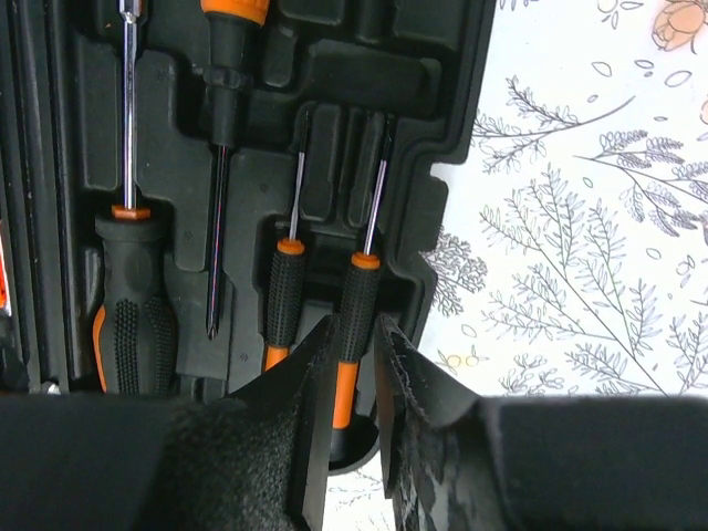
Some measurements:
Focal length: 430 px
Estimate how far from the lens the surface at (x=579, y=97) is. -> The depth is 17.3 cm.
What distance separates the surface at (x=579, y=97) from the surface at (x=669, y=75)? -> ~3.5 cm
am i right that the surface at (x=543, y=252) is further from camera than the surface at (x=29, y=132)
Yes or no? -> yes
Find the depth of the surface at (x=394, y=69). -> Around 16.2 cm.
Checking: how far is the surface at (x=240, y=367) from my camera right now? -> About 18.6 cm from the camera.
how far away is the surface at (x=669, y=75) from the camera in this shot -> Around 17.0 cm.
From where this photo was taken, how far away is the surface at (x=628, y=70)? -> About 16.9 cm.
